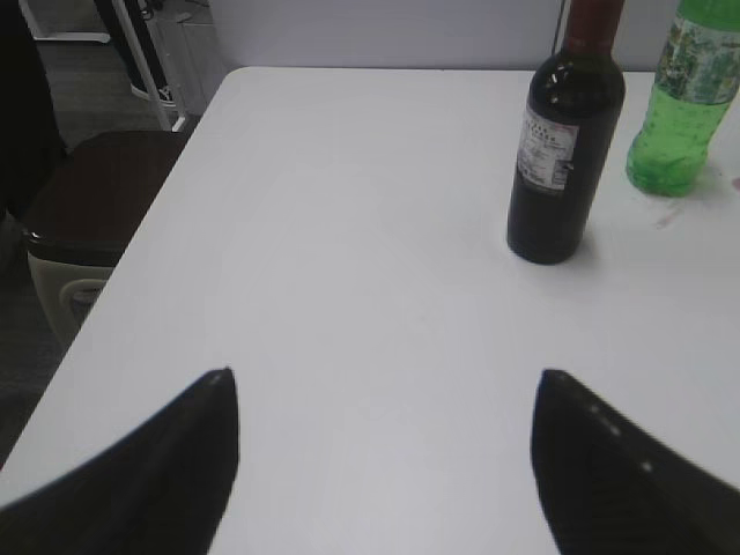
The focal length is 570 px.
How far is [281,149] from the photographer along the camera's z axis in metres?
0.580

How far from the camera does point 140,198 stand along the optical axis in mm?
782

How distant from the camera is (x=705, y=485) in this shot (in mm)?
77

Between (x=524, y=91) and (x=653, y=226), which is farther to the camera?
(x=524, y=91)

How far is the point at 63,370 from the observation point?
0.407 m

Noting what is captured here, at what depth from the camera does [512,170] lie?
541 millimetres

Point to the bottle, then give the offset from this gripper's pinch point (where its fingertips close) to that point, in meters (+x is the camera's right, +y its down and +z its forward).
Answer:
(564, 161), offset (0.126, -0.098, 0.262)

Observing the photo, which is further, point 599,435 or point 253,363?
point 253,363

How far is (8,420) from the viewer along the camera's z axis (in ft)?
3.736

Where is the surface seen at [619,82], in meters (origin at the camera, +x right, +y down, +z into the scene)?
(0.154, -0.110, 0.358)

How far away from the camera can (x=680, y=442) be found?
349 mm

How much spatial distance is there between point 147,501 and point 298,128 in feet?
1.830

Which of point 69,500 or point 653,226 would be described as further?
point 653,226

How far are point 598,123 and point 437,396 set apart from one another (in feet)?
0.667

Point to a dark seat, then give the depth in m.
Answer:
(82, 221), 0.750 m

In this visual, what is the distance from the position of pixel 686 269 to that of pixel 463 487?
0.827 ft

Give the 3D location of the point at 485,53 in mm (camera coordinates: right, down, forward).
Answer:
(131, -240, 667)

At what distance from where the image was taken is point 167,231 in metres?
0.502
